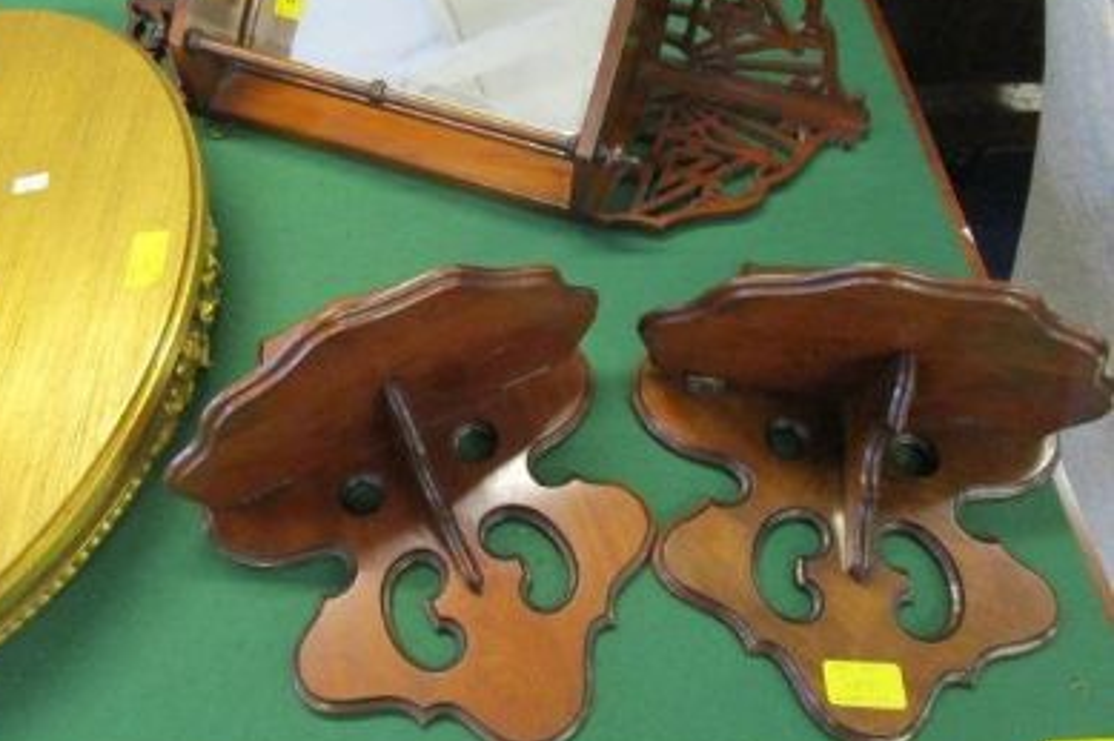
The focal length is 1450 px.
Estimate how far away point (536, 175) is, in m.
1.17
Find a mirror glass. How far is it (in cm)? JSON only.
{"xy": [436, 15], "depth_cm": 119.7}
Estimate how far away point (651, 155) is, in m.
1.18
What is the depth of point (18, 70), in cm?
122.4
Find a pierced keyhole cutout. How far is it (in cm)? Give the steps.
Pixel: (422, 616)
Edge pixels: (408, 562), (436, 670)
Size in the image = √((436 - 408)² + (670 - 562)²) = 112 px
Real size ≈ 7.7 cm
Depth = focal length × real size / size in the image = 1450 × 7.7 / 112 = 99.7 cm
